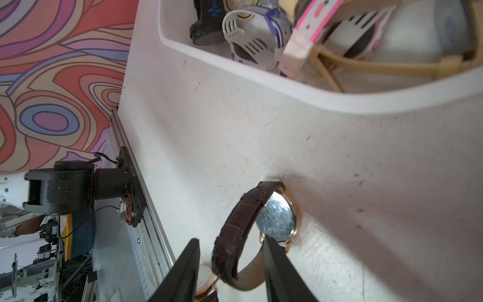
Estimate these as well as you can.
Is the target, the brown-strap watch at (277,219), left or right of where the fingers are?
My answer: right.
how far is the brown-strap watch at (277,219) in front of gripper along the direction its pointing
I'd say 3.3 cm.
